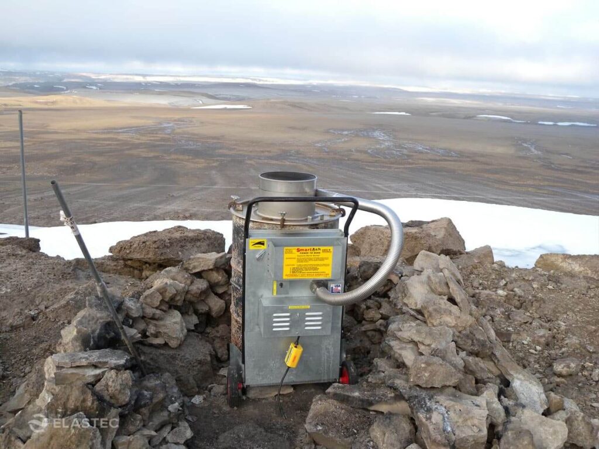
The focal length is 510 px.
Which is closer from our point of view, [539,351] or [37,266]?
[539,351]

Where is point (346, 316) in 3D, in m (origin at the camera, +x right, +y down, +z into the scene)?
(0.49, 0.96, 5.29)

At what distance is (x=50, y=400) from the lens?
319 cm

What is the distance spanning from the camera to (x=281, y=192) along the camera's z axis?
4086 mm

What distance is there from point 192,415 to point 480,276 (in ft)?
11.7

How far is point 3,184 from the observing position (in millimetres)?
16141

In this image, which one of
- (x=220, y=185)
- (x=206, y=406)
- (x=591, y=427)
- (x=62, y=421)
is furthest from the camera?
(x=220, y=185)

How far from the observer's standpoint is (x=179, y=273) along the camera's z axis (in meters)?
4.91

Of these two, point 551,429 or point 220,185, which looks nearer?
point 551,429

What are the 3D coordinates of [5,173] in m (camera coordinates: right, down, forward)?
(-10.24, -1.76, 17.69)

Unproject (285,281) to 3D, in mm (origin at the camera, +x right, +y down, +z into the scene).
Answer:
(-106, 439, 3910)

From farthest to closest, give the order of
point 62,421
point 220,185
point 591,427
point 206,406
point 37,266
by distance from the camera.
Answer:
point 220,185
point 37,266
point 206,406
point 591,427
point 62,421

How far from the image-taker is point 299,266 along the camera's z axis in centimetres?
389

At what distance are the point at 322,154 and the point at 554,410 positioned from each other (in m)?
22.2

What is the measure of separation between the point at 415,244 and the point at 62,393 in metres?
4.71

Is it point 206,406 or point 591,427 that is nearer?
point 591,427

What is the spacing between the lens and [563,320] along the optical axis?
5.00 meters

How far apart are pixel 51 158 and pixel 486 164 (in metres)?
19.9

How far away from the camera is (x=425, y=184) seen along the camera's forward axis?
1927cm

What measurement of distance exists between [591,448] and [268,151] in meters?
22.6

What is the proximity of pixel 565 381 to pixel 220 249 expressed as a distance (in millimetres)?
4403

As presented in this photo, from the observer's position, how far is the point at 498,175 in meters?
22.1

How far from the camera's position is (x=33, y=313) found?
16.1 ft
